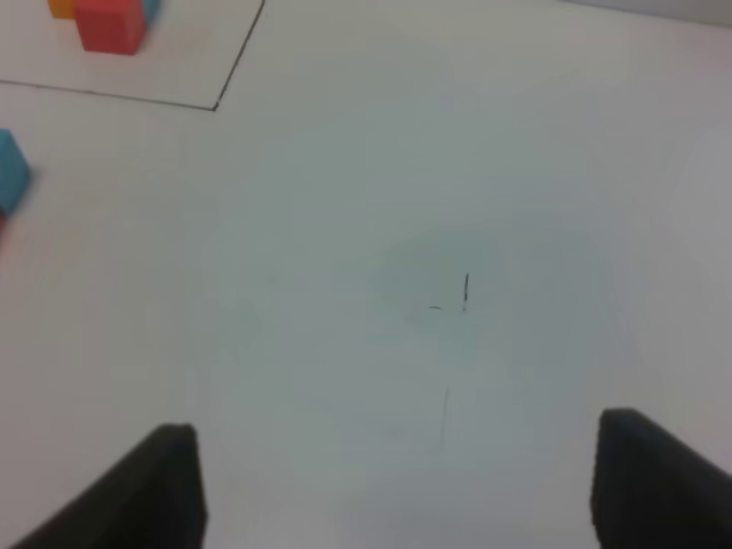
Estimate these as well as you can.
Determine the left-right offset of the light blue block near (9, 170) from the fingertips.
A: left 21.5 cm B: right 21.5 cm
Answer: A
Project the fingertip-to-light blue block near (9, 170) vector onto the approach axis: how long is it?
A: 33.5 cm B: 18.6 cm
Answer: A
